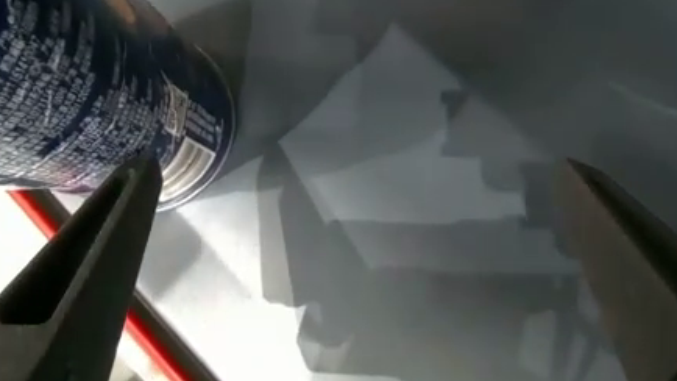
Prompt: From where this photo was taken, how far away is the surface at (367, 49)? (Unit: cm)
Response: 20.7

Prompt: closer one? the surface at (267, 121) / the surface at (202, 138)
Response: surface at (202, 138)

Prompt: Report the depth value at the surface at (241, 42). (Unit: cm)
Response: 21.0

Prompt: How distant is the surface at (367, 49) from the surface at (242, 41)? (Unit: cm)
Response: 5.2

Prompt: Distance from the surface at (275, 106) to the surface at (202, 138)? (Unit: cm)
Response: 4.5

